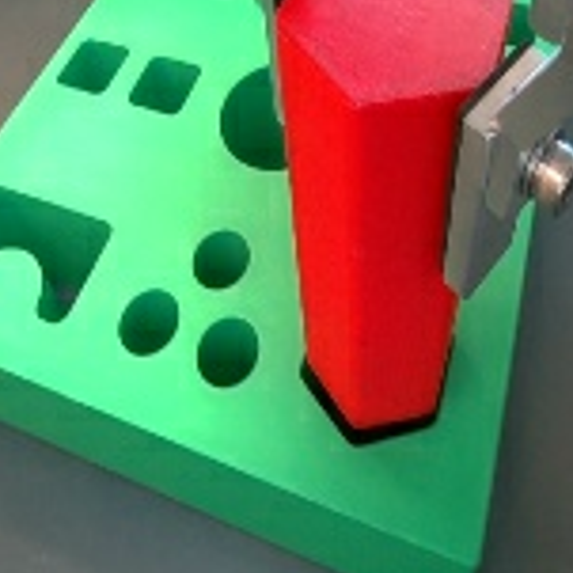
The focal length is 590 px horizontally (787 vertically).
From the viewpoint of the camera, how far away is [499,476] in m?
0.228

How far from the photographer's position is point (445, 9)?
0.403ft

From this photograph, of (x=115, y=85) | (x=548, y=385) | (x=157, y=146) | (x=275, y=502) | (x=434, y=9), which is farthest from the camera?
(x=115, y=85)

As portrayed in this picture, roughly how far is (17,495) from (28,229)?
0.086 metres

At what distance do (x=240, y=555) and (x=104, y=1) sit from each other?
223 millimetres

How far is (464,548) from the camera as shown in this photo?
170mm

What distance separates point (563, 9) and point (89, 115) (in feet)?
0.742

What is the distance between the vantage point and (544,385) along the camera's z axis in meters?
0.243

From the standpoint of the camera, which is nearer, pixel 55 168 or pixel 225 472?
pixel 225 472

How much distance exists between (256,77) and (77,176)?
0.284ft

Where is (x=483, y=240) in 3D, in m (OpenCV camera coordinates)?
(0.043, -0.007, 0.125)

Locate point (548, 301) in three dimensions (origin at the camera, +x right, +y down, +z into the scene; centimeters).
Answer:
(12.1, 0.5, 26.2)

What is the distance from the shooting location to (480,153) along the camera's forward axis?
0.106m

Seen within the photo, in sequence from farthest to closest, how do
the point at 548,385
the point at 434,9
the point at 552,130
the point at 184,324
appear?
the point at 548,385, the point at 184,324, the point at 434,9, the point at 552,130

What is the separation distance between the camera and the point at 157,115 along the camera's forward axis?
27.3 cm

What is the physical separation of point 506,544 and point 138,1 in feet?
0.861

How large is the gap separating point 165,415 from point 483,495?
4.15 inches

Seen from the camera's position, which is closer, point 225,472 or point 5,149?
point 225,472

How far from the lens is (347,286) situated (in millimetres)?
143

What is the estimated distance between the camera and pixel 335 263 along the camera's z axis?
14.3 centimetres

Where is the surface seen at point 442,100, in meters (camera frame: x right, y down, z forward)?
(0.030, -0.027, 0.111)

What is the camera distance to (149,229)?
24.2 centimetres

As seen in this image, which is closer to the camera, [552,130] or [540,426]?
[552,130]
